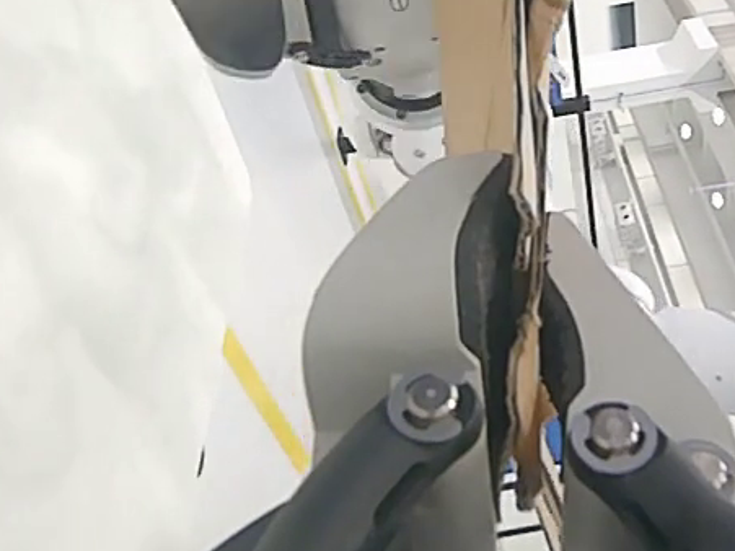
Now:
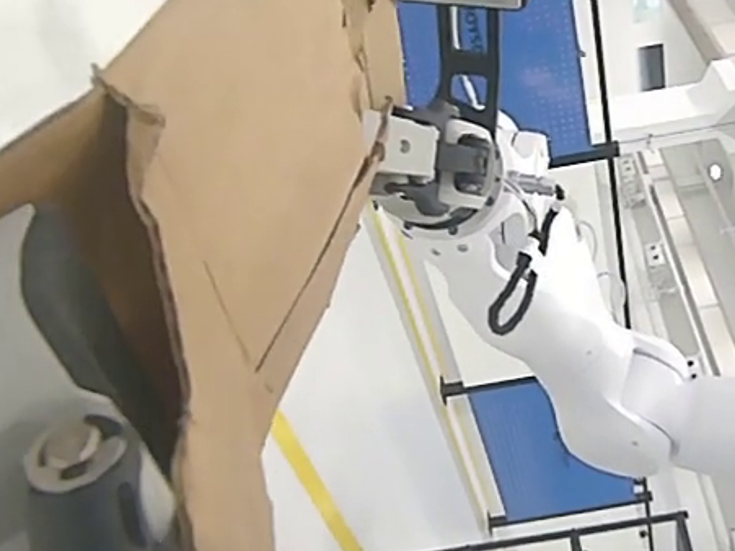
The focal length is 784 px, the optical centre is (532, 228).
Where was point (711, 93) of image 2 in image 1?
[681, 52]
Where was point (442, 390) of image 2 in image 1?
hidden
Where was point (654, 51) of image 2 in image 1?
[625, 9]
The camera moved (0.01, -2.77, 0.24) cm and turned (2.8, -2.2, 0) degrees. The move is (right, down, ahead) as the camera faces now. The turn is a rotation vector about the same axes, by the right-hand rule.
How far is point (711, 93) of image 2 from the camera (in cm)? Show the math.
In image 1: (681, 52)
Lens distortion: small
Corrected for the turn = (681, 52) rotated by (-2.8, 2.2, 0) degrees = (711, 91)
Disparity in y = 91 − 93 = -2 px, too small to triangulate
Estimated depth ≈ 709.3 cm
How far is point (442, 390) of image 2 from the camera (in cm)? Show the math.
In image 1: hidden, so can't triangulate
Estimated depth ≈ 449.6 cm
